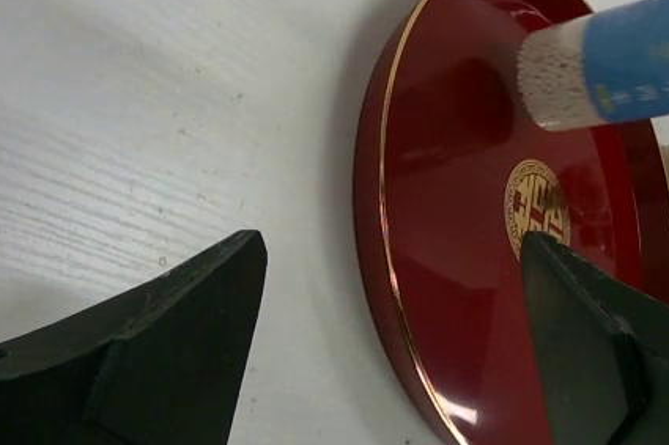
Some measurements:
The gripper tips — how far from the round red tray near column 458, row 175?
6.7 in.
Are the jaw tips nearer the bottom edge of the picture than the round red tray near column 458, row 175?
Yes.
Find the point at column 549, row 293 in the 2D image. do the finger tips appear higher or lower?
Higher.
